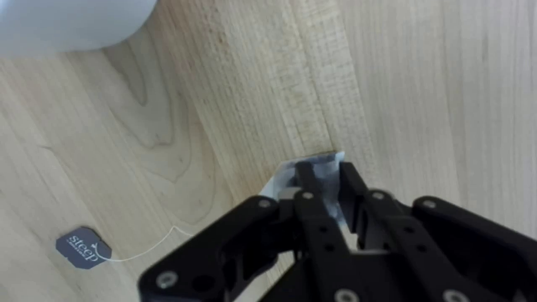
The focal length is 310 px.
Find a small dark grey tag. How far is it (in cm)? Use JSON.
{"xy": [75, 242], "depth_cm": 19.1}
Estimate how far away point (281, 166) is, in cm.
17.2
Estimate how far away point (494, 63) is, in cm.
15.4
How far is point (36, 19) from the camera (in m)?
0.075
